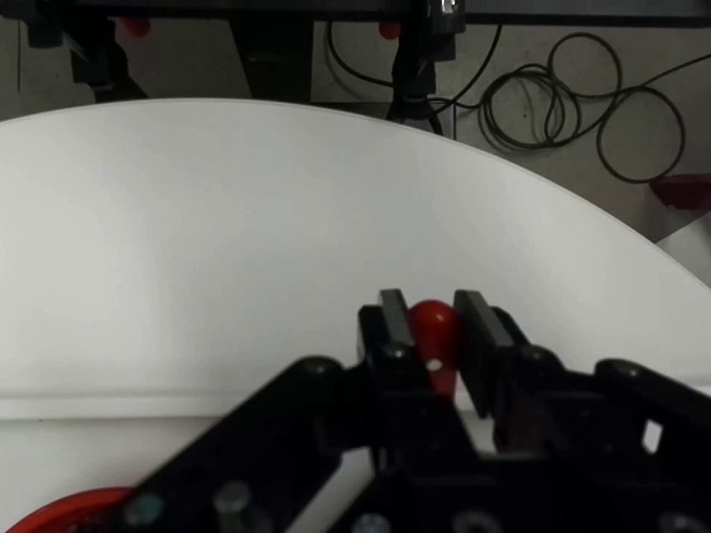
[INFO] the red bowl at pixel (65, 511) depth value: 25 cm
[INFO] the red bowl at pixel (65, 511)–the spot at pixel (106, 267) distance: 13 cm
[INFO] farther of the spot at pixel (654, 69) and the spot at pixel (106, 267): the spot at pixel (654, 69)
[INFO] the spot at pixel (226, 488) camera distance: 8 cm
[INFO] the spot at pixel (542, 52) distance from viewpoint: 107 cm
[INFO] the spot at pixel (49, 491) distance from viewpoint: 30 cm
